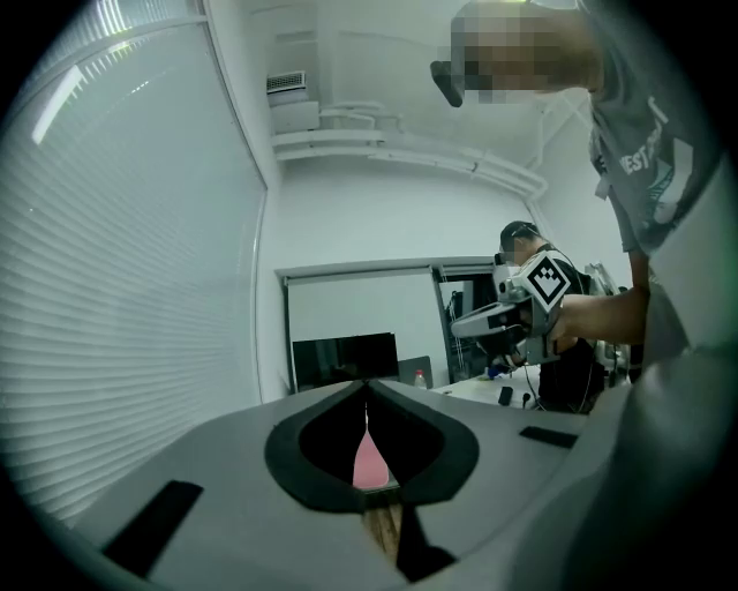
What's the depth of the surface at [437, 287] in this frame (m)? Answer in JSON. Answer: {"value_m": 1.535}
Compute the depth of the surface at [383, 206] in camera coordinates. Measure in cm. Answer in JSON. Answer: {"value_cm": 151.6}
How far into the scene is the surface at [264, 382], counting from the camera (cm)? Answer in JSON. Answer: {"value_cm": 83.7}
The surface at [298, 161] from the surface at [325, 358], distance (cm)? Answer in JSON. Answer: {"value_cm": 206.4}
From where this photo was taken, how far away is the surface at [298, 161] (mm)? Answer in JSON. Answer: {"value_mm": 1599}
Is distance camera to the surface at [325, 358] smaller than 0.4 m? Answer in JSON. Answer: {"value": false}
